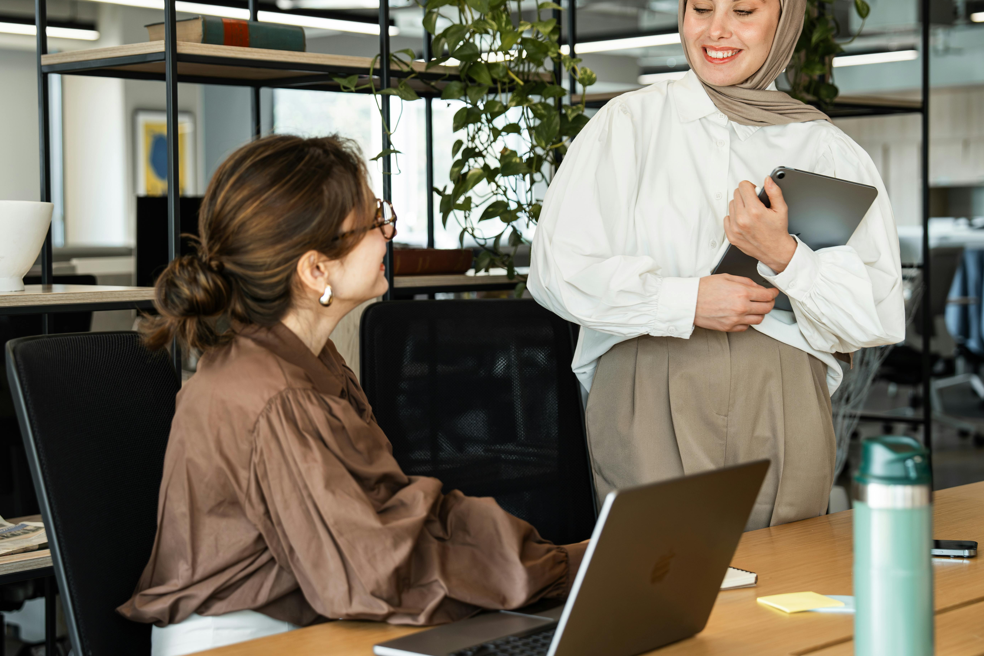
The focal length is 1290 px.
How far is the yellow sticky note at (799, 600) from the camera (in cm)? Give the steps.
Edge pixels: (757, 602), (845, 602)
True size across the line of sight ~ 9.0 cm
Apparent size = 845 - 757 = 88 px
Distance = focal length * true size / apparent size = 1290 * 9.0 / 88 = 131.9 cm
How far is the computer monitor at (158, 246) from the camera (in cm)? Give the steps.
Edge pixels: (152, 196), (152, 285)
True size across the line of sight ~ 25.9 cm
Apparent size = 285 - 196 = 89 px
Distance = focal length * true size / apparent size = 1290 * 25.9 / 89 = 375.4 cm
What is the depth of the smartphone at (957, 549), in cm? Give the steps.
Edge pixels: (931, 548), (976, 550)
True size across the line of sight ~ 5.4 cm
Apparent size = sqrt((976 - 931)**2 + (550 - 548)**2) = 45 px
Distance = focal length * true size / apparent size = 1290 * 5.4 / 45 = 154.8 cm
